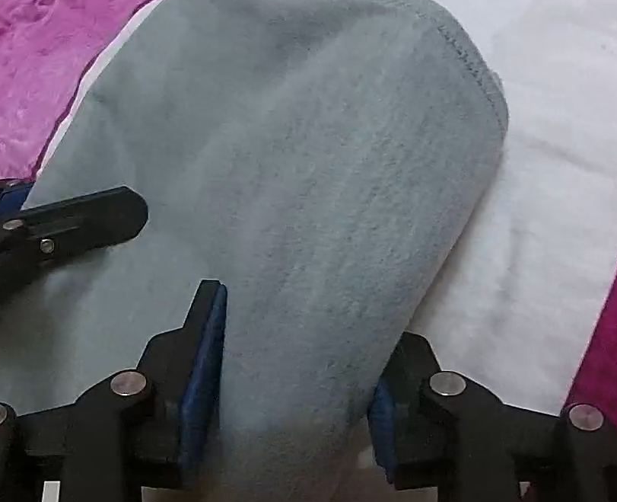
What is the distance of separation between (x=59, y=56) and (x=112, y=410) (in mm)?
312

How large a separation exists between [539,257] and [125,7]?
29.2cm

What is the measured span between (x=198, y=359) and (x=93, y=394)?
22 mm

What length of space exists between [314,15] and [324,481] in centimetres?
11.0

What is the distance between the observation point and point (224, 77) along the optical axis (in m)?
0.123

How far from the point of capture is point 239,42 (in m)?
0.121

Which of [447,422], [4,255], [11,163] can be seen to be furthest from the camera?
[11,163]

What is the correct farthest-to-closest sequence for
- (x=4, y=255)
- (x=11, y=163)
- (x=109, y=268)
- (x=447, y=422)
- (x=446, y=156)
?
(x=11, y=163) > (x=109, y=268) > (x=4, y=255) > (x=446, y=156) > (x=447, y=422)

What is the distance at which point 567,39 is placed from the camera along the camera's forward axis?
0.416 feet

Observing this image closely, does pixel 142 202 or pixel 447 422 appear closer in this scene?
pixel 447 422

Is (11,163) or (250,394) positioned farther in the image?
(11,163)

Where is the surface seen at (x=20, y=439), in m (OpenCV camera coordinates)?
(-0.048, 0.035, 0.066)

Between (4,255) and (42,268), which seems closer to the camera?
(4,255)

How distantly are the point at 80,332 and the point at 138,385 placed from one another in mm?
76

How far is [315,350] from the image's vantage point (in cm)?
8.9

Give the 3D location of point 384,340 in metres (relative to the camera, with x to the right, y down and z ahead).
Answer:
(0.015, 0.018, 0.091)

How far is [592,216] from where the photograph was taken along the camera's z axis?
11.1 cm

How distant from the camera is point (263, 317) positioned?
0.095m

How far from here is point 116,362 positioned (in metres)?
0.127

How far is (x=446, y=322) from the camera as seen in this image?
12.2 cm

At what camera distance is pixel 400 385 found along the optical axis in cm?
8.6

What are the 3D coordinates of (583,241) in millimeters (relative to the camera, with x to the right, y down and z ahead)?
(74, 0, 110)

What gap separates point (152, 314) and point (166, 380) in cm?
4.5
